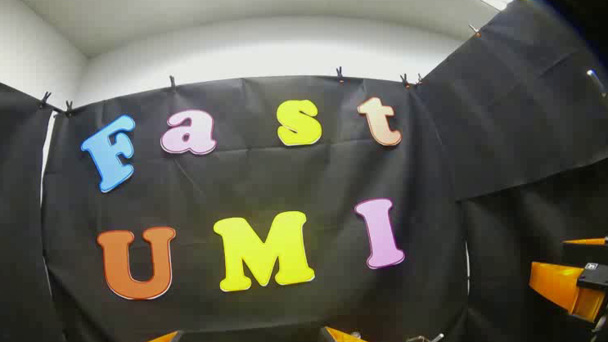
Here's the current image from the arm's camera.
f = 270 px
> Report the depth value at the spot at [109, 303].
Maybe 25.2 inches.
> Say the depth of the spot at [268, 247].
35.0 inches or so.
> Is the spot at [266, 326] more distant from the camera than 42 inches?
No.
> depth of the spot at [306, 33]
It's roughly 64.8 inches from the lens.
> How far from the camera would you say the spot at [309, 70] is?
Its depth is about 52.5 inches.
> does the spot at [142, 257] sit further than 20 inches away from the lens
Yes.
